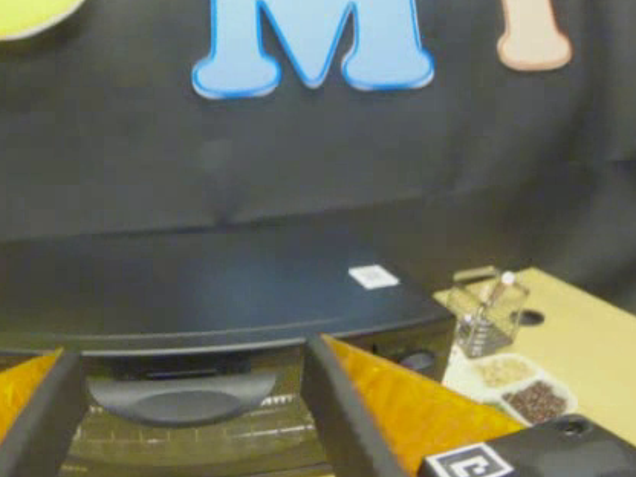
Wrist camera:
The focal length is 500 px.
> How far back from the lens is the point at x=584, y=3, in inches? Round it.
Depth: 32 inches.
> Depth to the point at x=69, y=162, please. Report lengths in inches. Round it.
The camera is 22 inches from the point at x=69, y=162.
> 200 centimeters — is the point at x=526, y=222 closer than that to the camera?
yes
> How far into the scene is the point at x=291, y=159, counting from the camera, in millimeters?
The camera is 659 millimeters from the point at x=291, y=159.
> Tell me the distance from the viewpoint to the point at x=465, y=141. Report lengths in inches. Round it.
Its depth is about 29 inches.
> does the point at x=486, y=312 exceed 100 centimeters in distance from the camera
no
